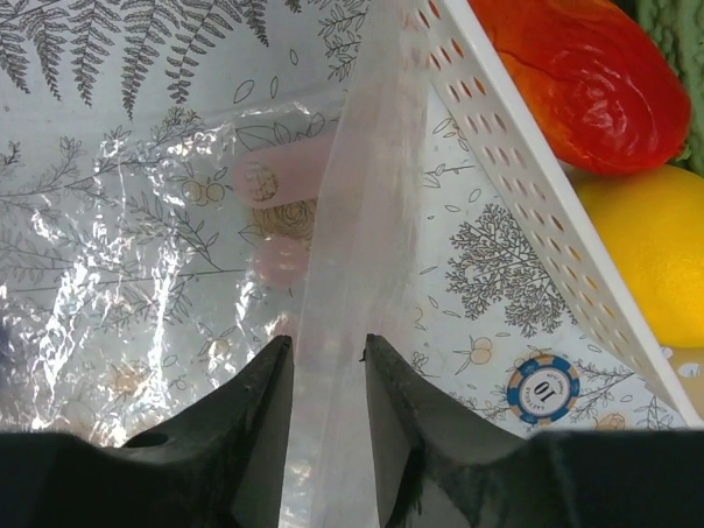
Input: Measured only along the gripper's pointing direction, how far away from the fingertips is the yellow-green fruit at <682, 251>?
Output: 49mm
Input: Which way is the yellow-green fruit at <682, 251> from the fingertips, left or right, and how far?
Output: 133mm to the right
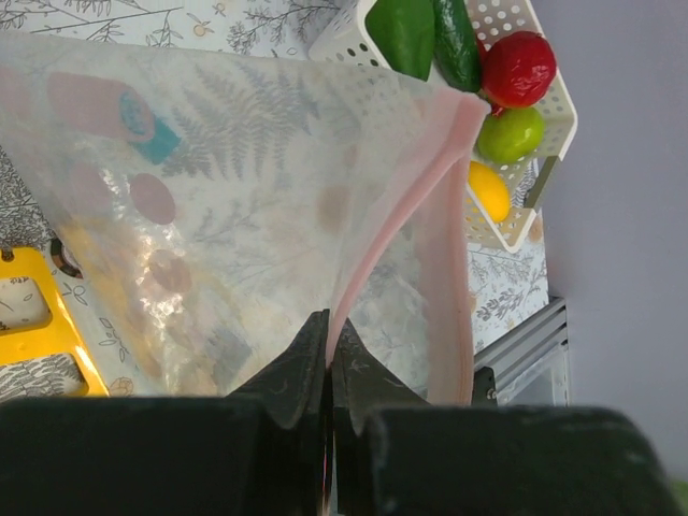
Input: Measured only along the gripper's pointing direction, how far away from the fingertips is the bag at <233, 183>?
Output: 170mm
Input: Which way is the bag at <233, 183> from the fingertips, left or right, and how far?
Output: 70mm to the left
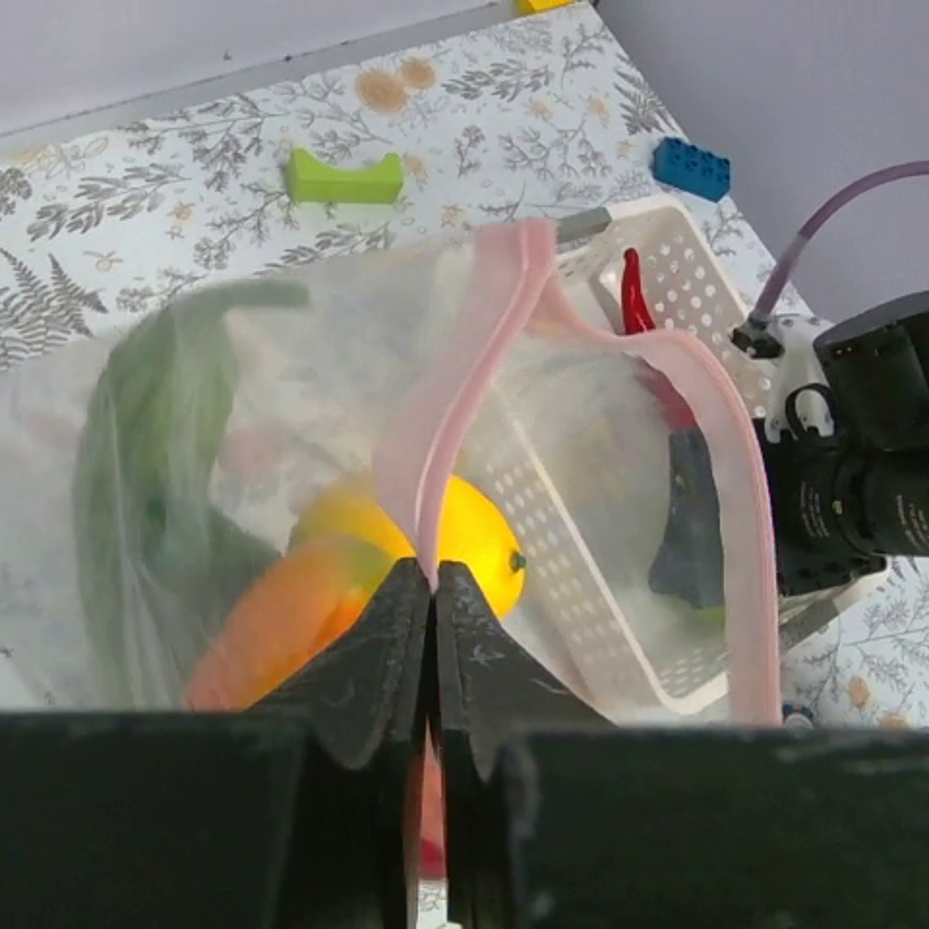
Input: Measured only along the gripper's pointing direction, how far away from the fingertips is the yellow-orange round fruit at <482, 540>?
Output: 27mm
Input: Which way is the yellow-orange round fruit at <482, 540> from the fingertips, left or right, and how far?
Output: 11mm to the right
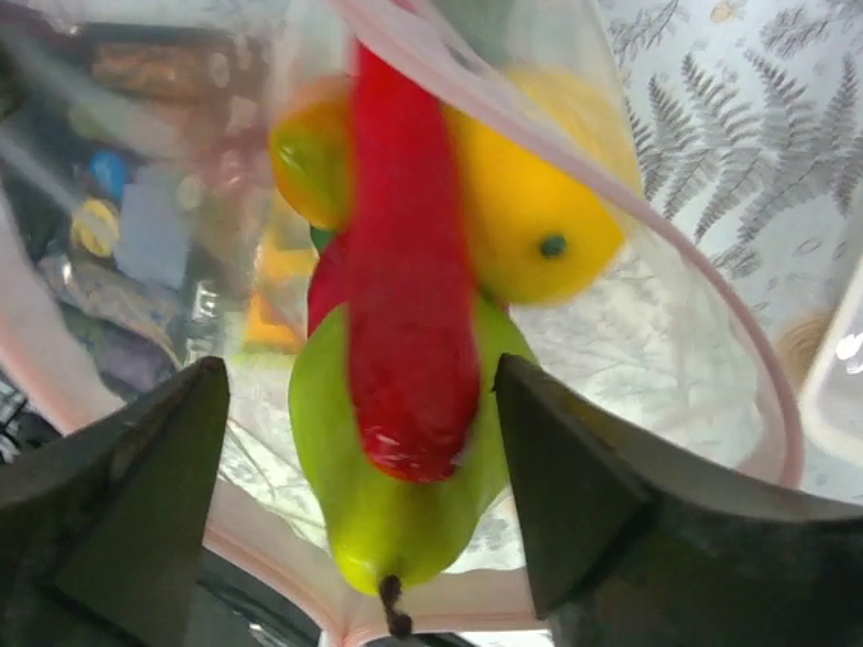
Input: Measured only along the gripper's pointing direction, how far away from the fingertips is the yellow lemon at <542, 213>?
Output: 33mm
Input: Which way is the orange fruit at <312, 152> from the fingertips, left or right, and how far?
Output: 13mm to the left
